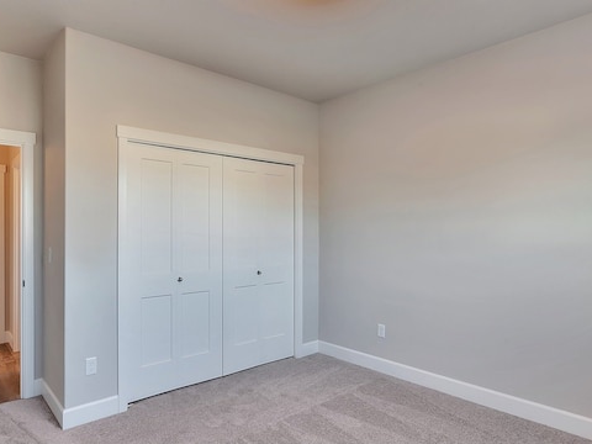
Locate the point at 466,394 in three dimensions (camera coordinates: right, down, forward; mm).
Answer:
(1298, 1324, 3102)

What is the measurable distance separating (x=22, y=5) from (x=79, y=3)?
36 cm

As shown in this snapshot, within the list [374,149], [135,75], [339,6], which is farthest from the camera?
[374,149]

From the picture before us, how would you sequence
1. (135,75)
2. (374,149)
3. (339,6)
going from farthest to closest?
(374,149) → (135,75) → (339,6)

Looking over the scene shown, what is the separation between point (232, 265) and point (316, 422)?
4.78 feet

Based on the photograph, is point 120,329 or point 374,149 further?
point 374,149

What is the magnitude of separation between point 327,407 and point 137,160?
234 cm

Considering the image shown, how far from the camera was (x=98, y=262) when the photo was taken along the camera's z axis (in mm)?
2596

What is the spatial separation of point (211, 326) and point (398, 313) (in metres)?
1.67

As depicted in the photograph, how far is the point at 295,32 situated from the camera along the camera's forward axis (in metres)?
2.65

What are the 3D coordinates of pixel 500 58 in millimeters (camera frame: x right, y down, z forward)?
(1471, -1191, 2963)

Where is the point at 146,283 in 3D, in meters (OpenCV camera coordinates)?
(-1.17, 0.47, 2.88)

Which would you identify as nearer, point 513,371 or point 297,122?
point 513,371

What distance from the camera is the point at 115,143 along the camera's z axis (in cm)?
270

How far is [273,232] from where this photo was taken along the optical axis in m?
3.82

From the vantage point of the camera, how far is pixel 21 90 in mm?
2830

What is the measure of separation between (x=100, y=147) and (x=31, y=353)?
1740mm

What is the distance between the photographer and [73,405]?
246 centimetres

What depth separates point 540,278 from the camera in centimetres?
281

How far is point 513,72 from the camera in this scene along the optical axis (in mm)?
2909

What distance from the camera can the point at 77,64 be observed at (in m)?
2.50

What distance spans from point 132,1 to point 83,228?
149cm

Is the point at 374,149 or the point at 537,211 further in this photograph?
the point at 374,149
